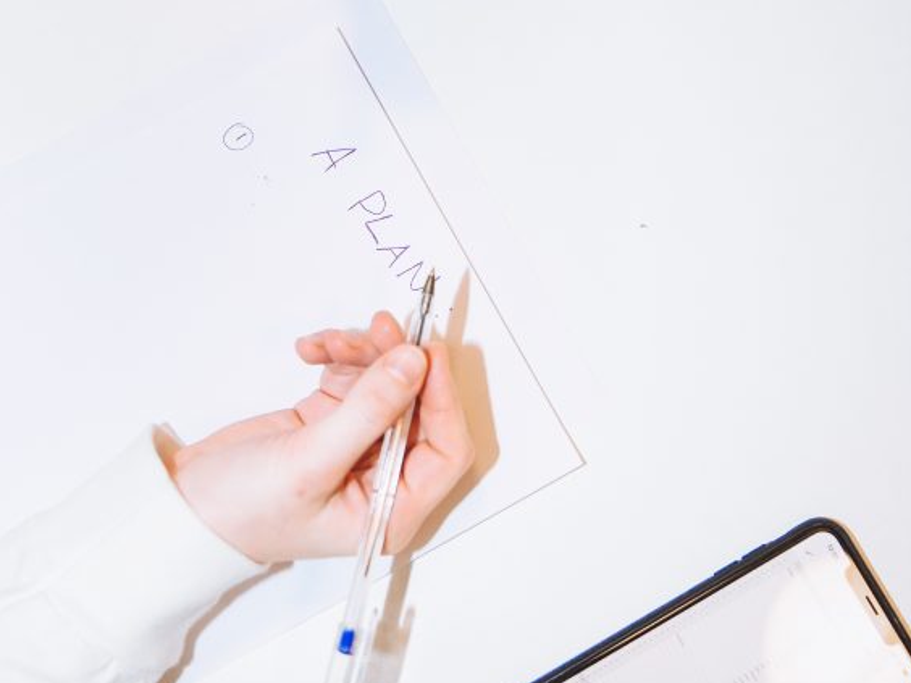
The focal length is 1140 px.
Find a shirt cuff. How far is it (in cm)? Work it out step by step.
Pixel: (146, 565)
Edges: (133, 669), (163, 428)
Apparent span = √((163 − 133)² + (669 − 428)²) = 243 px
Physical span ≈ 7.7 cm
Distance from the camera = focal length × physical span ÷ apparent span = 1140 × 7.7 ÷ 243 = 36.1 cm
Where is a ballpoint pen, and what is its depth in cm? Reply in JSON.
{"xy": [364, 565], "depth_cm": 35.8}
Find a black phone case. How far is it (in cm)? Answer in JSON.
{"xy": [650, 627], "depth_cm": 38.0}
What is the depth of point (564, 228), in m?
0.40
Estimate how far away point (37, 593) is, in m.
0.36
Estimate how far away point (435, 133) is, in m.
0.41
